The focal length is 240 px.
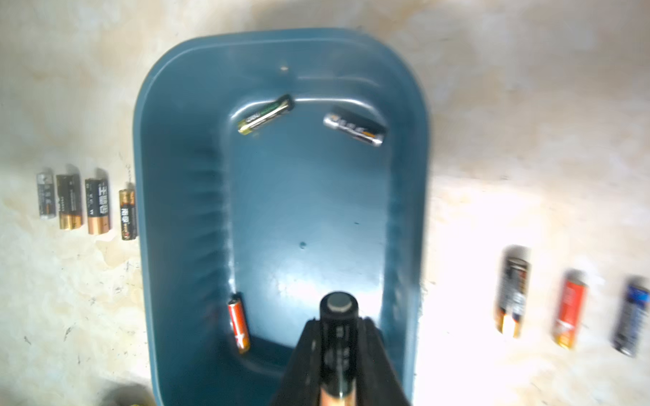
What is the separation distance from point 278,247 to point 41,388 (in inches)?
13.56

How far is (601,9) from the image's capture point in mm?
141

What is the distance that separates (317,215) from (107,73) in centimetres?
22.0

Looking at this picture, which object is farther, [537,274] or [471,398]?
[471,398]

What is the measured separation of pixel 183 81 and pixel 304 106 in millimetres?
77

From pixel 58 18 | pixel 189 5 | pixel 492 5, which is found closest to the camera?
pixel 492 5

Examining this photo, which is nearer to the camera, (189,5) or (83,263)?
(189,5)

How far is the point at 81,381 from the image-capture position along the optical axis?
0.272 m

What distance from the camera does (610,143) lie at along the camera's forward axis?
0.149 metres

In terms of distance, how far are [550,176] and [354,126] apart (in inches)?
5.21

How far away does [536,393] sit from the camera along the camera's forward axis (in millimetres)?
179

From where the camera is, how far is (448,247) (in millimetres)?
176

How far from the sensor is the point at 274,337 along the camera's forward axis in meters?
0.209

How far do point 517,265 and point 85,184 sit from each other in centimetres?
36.2

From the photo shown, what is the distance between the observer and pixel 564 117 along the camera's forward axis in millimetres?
152

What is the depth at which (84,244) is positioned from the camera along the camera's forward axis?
245 mm

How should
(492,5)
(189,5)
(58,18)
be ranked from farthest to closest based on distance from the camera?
(58,18) → (189,5) → (492,5)

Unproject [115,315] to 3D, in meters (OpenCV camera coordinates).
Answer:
(-0.213, 0.106, 0.250)

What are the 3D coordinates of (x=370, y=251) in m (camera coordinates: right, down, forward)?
(0.035, 0.034, 0.185)

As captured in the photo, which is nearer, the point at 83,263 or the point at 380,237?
the point at 380,237

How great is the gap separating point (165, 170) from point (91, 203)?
0.495 ft

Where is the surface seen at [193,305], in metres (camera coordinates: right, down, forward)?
(-0.095, 0.069, 0.177)

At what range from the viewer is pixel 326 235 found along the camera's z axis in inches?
7.45
